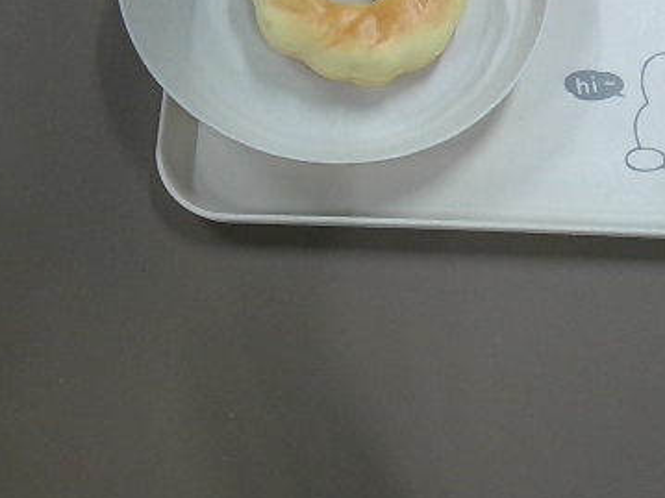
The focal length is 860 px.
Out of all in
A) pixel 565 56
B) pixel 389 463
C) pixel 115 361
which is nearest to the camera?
pixel 389 463

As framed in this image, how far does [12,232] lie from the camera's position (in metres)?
0.41

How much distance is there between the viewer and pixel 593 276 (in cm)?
38.3

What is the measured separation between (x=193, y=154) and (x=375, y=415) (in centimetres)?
14.8

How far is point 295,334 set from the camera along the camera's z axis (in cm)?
38.6

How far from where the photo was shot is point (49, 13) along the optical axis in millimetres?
445

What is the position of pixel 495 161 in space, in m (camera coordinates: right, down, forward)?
(0.076, -0.041, 0.402)

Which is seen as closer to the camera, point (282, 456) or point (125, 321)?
point (282, 456)

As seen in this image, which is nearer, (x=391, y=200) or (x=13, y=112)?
(x=391, y=200)

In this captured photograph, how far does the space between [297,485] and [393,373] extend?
6.3 cm

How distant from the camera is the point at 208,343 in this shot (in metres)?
0.39

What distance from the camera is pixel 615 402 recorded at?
1.198 ft

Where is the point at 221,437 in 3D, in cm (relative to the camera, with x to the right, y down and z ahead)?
(-4.8, 8.2, 37.5)

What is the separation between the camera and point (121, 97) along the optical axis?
0.43m

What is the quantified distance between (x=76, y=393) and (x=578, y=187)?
0.800 ft

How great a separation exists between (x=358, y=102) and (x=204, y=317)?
123 millimetres

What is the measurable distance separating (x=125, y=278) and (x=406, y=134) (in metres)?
0.14

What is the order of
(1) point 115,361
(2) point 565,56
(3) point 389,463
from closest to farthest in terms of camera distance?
(3) point 389,463
(1) point 115,361
(2) point 565,56

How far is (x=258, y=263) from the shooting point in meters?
0.40

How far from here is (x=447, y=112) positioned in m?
0.41

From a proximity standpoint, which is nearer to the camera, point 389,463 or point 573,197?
point 389,463

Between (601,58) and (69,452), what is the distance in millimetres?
305

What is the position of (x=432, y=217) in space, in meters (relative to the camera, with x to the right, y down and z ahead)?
(0.046, -0.015, 0.396)
